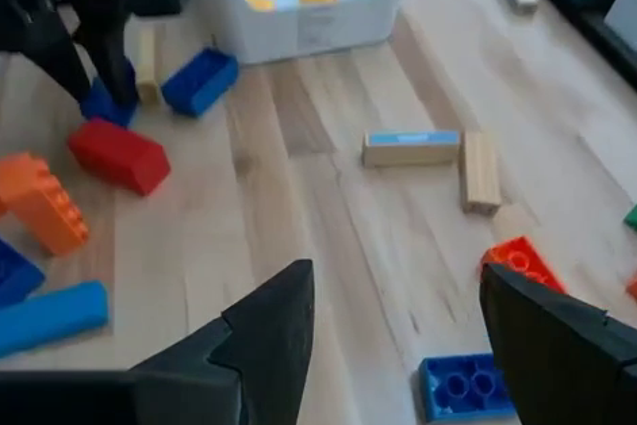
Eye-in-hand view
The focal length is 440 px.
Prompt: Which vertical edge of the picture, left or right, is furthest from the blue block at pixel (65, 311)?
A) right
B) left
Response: A) right

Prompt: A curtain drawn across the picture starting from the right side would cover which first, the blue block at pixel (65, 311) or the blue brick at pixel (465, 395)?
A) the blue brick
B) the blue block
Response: A) the blue brick

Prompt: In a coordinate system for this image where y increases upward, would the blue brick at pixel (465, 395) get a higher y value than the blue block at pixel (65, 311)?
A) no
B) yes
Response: A) no

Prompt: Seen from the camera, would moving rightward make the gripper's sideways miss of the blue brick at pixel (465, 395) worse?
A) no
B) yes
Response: A) no

